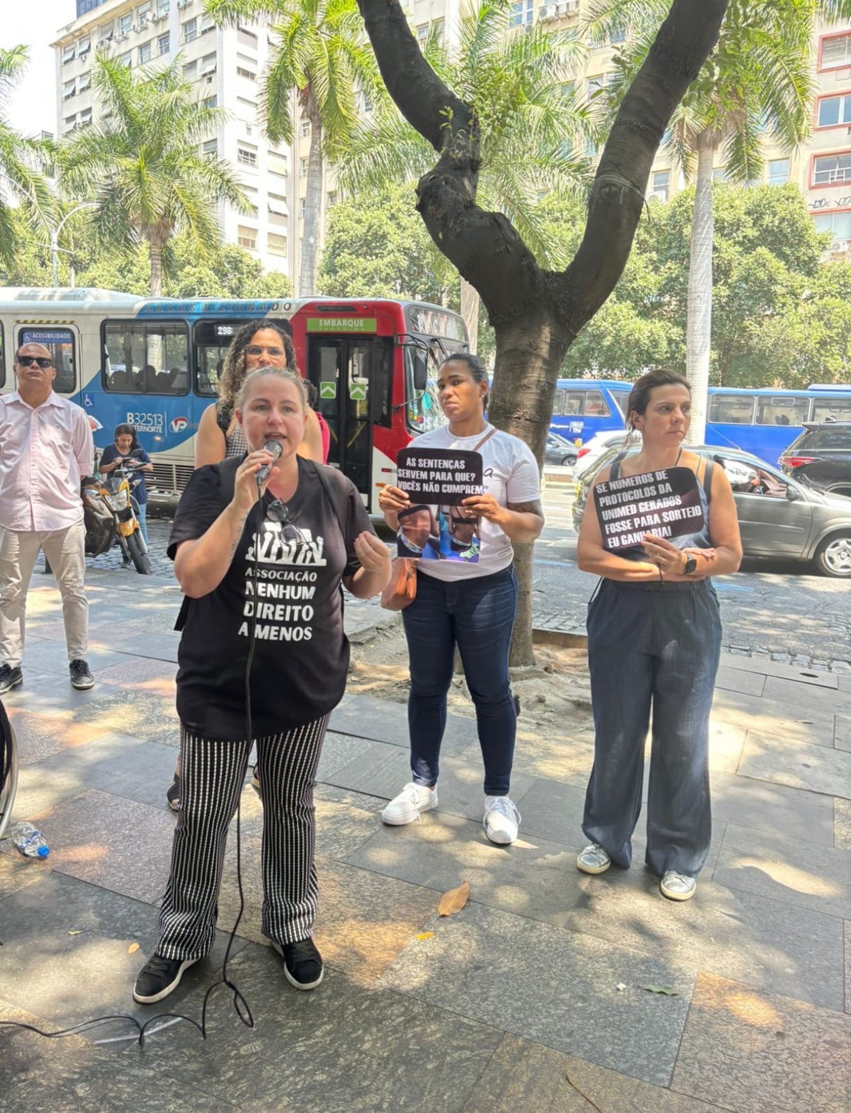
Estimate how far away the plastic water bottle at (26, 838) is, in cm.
325.8
